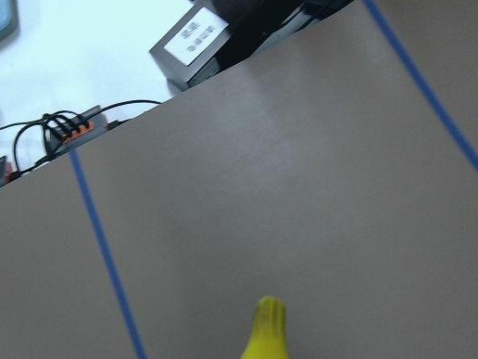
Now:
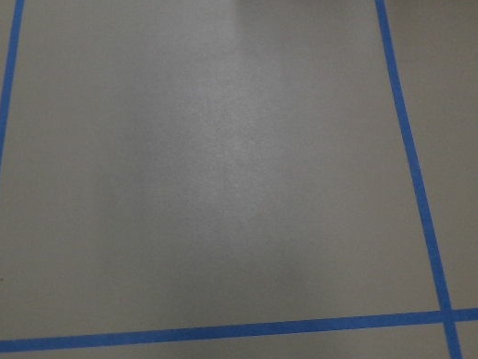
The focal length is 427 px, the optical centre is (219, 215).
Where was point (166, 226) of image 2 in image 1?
[295, 332]
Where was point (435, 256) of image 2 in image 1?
out of view
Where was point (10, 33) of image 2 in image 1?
[86, 206]
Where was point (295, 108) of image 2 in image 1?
[359, 176]
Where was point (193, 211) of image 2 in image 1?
[312, 309]
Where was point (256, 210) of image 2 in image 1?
[366, 287]
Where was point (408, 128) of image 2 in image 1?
[473, 154]
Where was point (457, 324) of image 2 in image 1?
out of view
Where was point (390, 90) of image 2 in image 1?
[440, 123]
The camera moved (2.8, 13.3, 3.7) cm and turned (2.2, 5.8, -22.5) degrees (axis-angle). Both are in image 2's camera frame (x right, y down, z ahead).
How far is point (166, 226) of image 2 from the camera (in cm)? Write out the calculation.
Match in image 1: (295, 332)
Lens distortion: small
With the camera's turn undone = (295, 332) rotated by (-2.2, -5.8, 22.5) degrees = (199, 361)
Parallax in y = 361 - 226 = 135 px
Pixels from centre = 361 - 215 = 146 px
Depth = (focal length · move down - pixels from centre · move ahead) / parallax = (427 · 13.3 - 146 · 3.7) / 135 = (5679.1 - 540.2) / 135 = 5138.9 / 135 = 38.1 cm
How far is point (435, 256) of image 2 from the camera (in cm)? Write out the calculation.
Match in image 1: out of view, so can't triangulate
Estimated depth ≈ 37.6 cm
